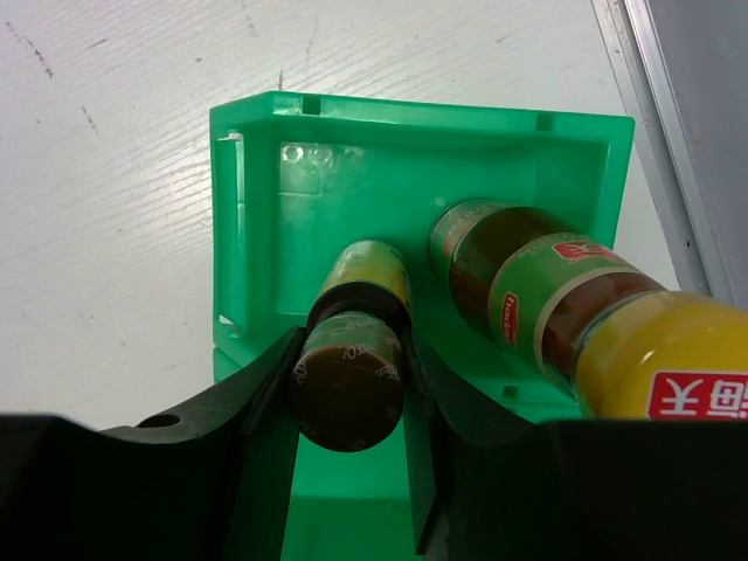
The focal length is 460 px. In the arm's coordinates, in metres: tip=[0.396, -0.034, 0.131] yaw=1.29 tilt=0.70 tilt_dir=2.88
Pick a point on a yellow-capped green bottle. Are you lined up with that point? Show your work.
Yellow-capped green bottle: at (549, 304)
Where the gripper would land, going straight down: (354, 338)
Gap right in the picture ≈ 0.048 m
Gap up in the picture ≈ 0.020 m
Picture right, in the arm's axes = (cos(yaw), sin(yaw)) = (cos(1.29), sin(1.29)) = (0.277, 0.961)
Picture up, in the arm's axes = (-sin(yaw), cos(yaw)) = (-0.961, 0.277)
Move = gap right * picture right + gap up * picture up = 0.048 * (0.277, 0.961) + 0.020 * (-0.961, 0.277) = (-0.006, 0.052) m
Target = tip + move = (0.396, -0.034) + (-0.006, 0.052) = (0.390, 0.018) m
Length of the move = sqrt((-0.006)^2 + 0.052^2) = 0.052 m
Lined up (within 0.02 m)? 0.052 >= 0.02, so no
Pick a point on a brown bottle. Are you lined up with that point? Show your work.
Brown bottle: at (364, 282)
Where the gripper would land, going straight down: (354, 338)
Gap right in the picture ≈ 0.003 m
Gap up in the picture ≈ 0.019 m
Picture right, in the arm's axes = (cos(yaw), sin(yaw)) = (cos(1.29), sin(1.29)) = (0.277, 0.961)
Picture up, in the arm's axes = (-sin(yaw), cos(yaw)) = (-0.961, 0.277)
Move = gap right * picture right + gap up * picture up = 0.003 * (0.277, 0.961) + 0.019 * (-0.961, 0.277) = (-0.017, 0.008) m
Target = tip + move = (0.396, -0.034) + (-0.017, 0.008) = (0.379, -0.026) m
Length of the move = sqrt((-0.017)^2 + 0.008^2) = 0.019 m
Lined up (within 0.02 m)? 0.019 < 0.02, so yes
